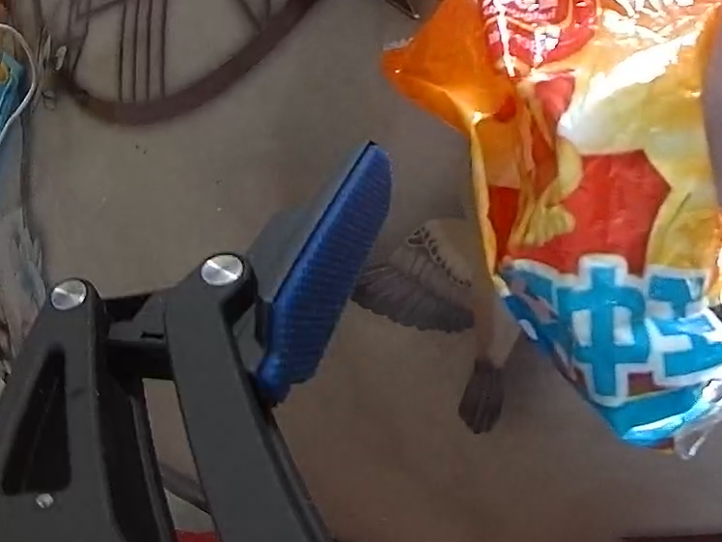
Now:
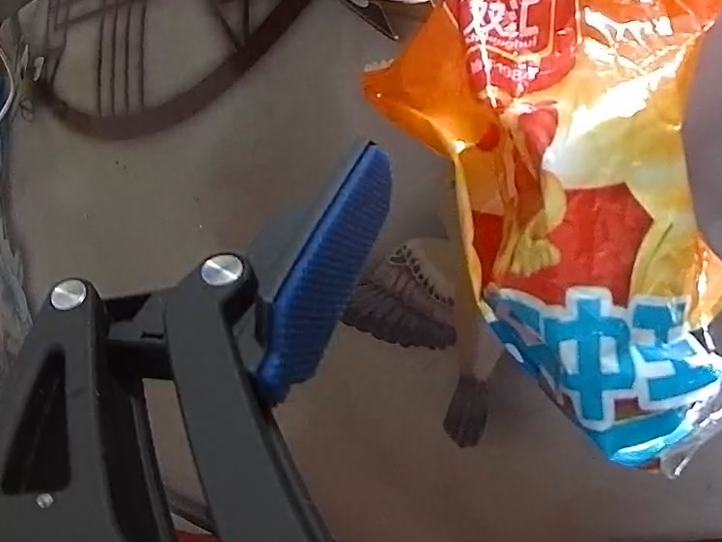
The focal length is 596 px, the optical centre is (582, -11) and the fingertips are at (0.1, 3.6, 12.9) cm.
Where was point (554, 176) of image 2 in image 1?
[570, 142]
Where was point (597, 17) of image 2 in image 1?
out of view
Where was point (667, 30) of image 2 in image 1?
[687, 1]
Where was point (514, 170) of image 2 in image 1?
[532, 142]
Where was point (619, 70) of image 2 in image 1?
[638, 39]
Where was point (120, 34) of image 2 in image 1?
[142, 21]
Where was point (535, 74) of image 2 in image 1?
[553, 45]
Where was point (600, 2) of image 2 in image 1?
out of view
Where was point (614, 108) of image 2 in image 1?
[632, 75]
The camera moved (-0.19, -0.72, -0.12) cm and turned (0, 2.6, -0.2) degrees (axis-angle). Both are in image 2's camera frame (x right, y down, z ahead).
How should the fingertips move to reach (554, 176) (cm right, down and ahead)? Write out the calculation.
Match in image 1: (570, 142)
Lens distortion: too large to triangulate
Depth ≈ 11.1 cm
Right of the camera = (x − centre x) × depth / focal length = (554 − 582) × 11.1 / 596 = -0.5 cm
Down from the camera = (y − centre y) × depth / focal length = (176 − (-11)) × 11.1 / 596 = 3.5 cm
From the fingertips = (right, down, depth) − fingertips = (-0.5, 3.5, 11.1) − (0.1, 3.6, 12.9) = (-0.6, -0.1, -1.8) cm
Between the fingers? yes
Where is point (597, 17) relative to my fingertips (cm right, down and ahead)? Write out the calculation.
Match in image 1: out of view, so can't triangulate
Depth ≈ 14.4 cm
Right of the camera = (x − centre x) × depth / focal length = (597 − 582) × 14.4 / 596 = 0.4 cm
Down from the camera = (y − centre y) × depth / focal length = (17 − (-11)) × 14.4 / 596 = 0.7 cm
From the fingertips = (right, down, depth) − fingertips = (0.4, 0.7, 14.4) − (0.1, 3.6, 12.9) = (0.3, -2.9, 1.5) cm
Between the fingers? no
